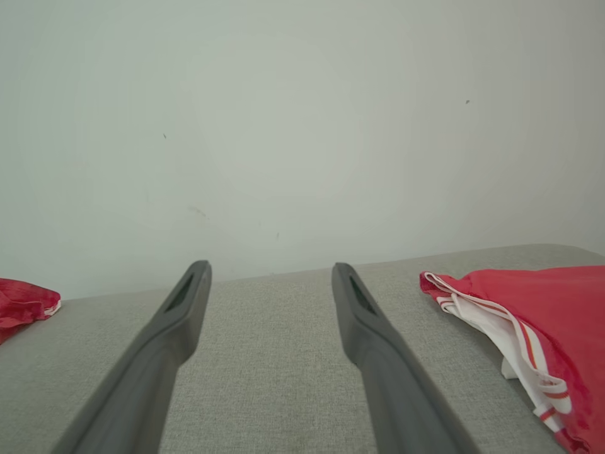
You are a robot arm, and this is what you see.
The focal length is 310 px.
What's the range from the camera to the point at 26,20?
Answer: 22.4 in
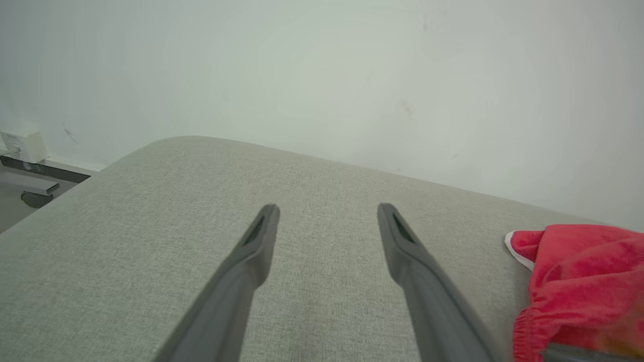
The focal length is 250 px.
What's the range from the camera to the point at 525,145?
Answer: 23.3 in
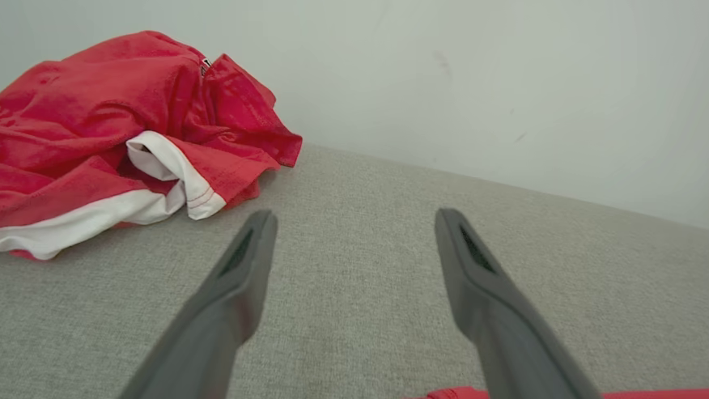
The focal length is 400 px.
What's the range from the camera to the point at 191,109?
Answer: 11.8 in
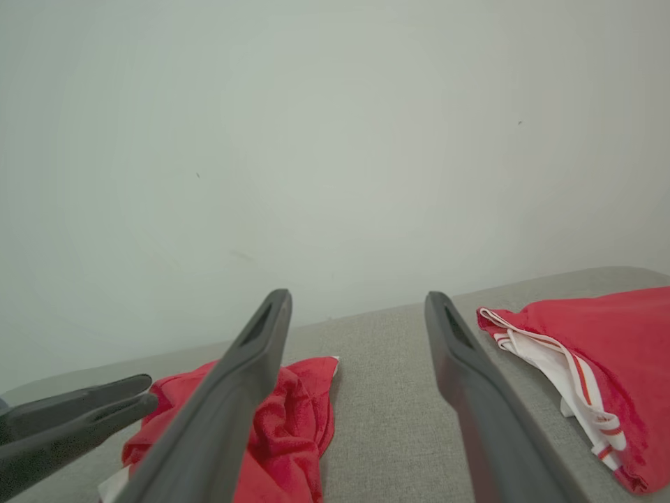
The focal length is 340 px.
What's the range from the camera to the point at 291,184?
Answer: 25.0 in
